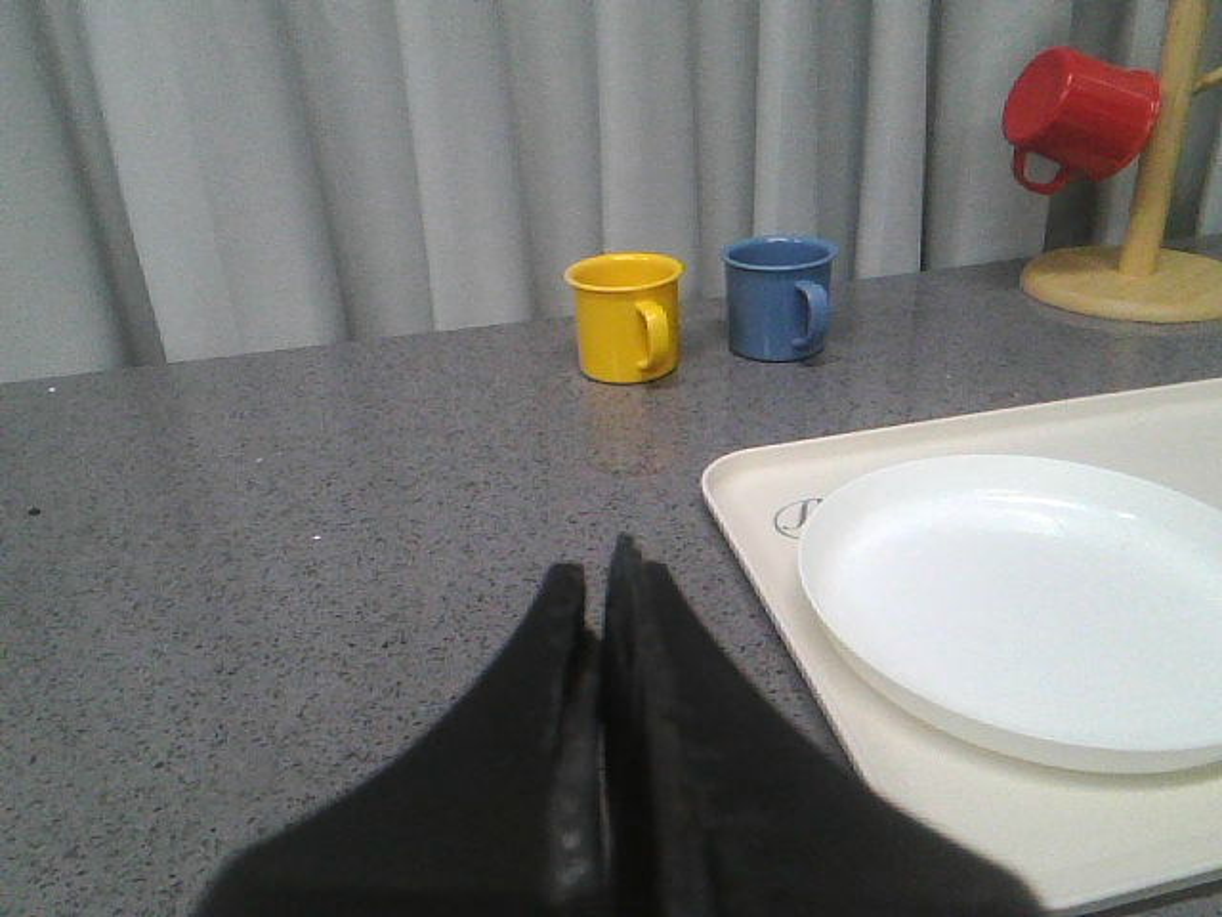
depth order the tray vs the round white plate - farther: The round white plate
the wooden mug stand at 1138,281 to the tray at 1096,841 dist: 53 centimeters
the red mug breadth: 9 centimeters
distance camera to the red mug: 61 centimeters
